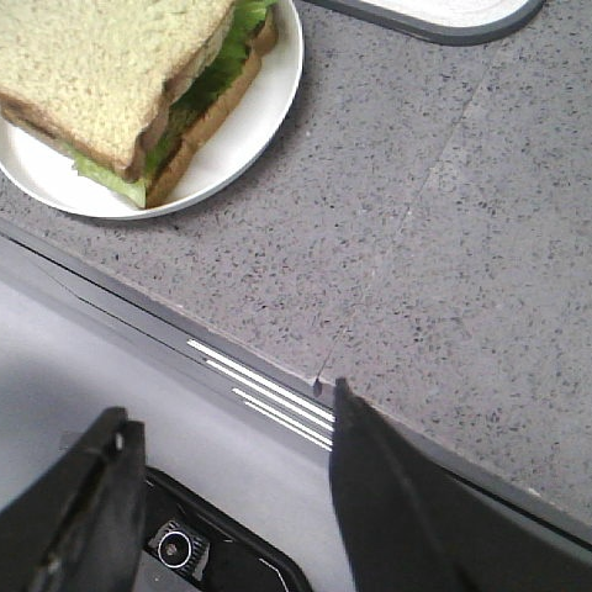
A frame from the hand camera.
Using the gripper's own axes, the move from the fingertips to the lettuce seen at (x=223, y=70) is 0.4cm left, 6.3cm up and 23.1cm forward.
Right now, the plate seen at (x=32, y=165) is 26.3cm from the gripper tips.
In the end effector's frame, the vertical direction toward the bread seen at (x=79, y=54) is up.
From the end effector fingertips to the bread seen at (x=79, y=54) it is 23.1cm.
